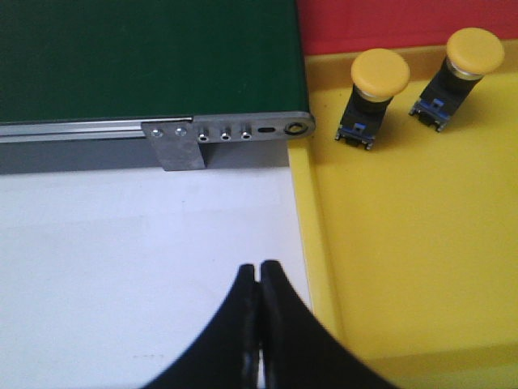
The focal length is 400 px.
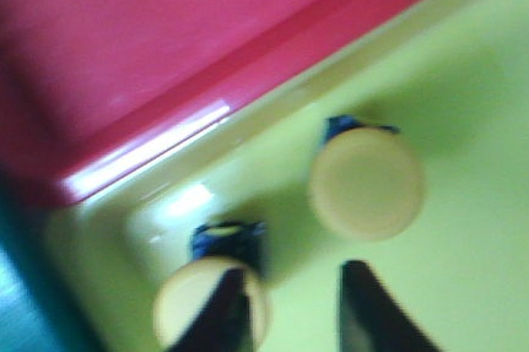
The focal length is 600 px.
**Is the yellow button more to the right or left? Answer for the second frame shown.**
Right.

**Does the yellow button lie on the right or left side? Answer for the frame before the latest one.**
Right.

